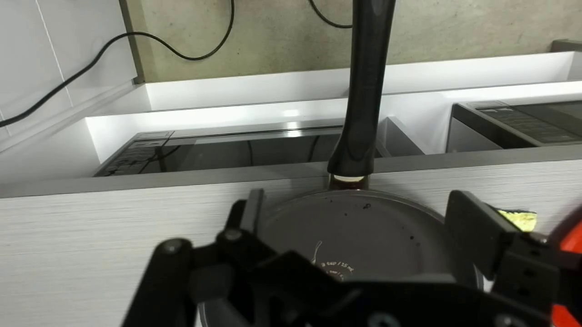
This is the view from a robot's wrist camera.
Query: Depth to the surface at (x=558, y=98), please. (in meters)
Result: 0.705
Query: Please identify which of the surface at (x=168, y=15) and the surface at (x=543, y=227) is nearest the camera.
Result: surface at (x=543, y=227)
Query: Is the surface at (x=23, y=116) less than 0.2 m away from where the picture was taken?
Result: No
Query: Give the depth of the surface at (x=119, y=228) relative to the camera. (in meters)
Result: 0.389
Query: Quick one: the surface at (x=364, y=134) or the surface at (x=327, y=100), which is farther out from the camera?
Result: surface at (x=327, y=100)
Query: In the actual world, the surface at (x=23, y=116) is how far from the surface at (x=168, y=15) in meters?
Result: 0.672
